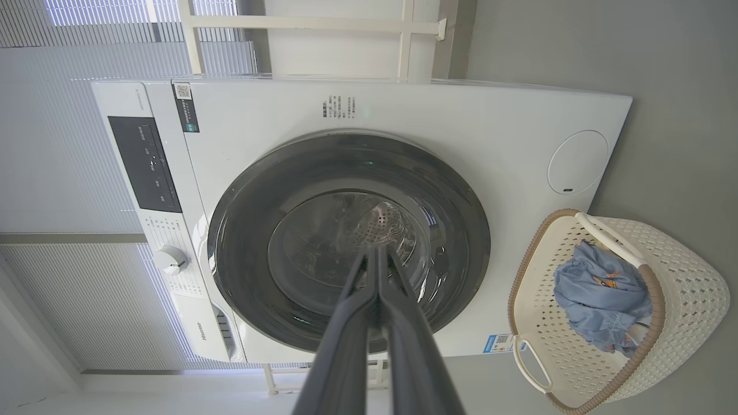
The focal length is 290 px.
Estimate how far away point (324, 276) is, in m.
0.564
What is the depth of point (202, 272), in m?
0.516
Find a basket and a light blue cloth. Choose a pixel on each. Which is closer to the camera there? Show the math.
Basket: pixel (592, 376), depth: about 44.5 cm
Light blue cloth: pixel (601, 291), depth: about 37.0 cm
Comparison: 37.0 < 44.5
Answer: light blue cloth
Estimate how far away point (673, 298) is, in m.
0.281
